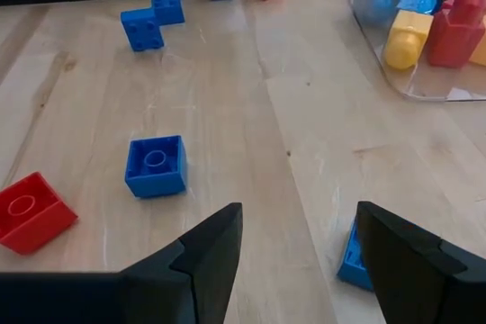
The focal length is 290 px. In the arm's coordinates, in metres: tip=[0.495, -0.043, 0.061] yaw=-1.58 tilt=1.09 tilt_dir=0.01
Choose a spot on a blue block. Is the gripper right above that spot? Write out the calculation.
Blue block: at (156, 164)
Where the gripper would land: (297, 276)
Offset right in the image ≈ -0.088 m
Offset up in the image ≈ 0.065 m
Image right, in the arm's axes = (cos(yaw), sin(yaw)) = (cos(-1.58), sin(-1.58)) = (-0.009, -1.000)
Image up, in the arm's axes = (-sin(yaw), cos(yaw)) = (1.000, -0.009)
Move = offset right × image right + offset up × image up = -0.088 × (-0.009, -1.000) + 0.065 × (1.000, -0.009) = (0.066, 0.087) m
New position = tip + move = (0.495, -0.043) + (0.066, 0.087) = (0.561, 0.044) m
Distance to move = √(0.066² + 0.087²) = 0.109 m
Lined up (within 0.02 m)? 0.109 ≥ 0.02, so no
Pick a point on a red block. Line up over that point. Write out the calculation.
Red block: at (24, 209)
Where the gripper would land: (297, 276)
Offset right in the image ≈ -0.152 m
Offset up in the image ≈ 0.030 m
Image right, in the arm's axes = (cos(yaw), sin(yaw)) = (cos(-1.58), sin(-1.58)) = (-0.009, -1.000)
Image up, in the arm's axes = (-sin(yaw), cos(yaw)) = (1.000, -0.009)
Move = offset right × image right + offset up × image up = -0.152 × (-0.009, -1.000) + 0.030 × (1.000, -0.009) = (0.031, 0.152) m
New position = tip + move = (0.495, -0.043) + (0.031, 0.152) = (0.526, 0.109) m
Distance to move = √(0.031² + 0.152²) = 0.155 m
Lined up to begin with (within 0.02 m)? 0.155 ≥ 0.02, so no
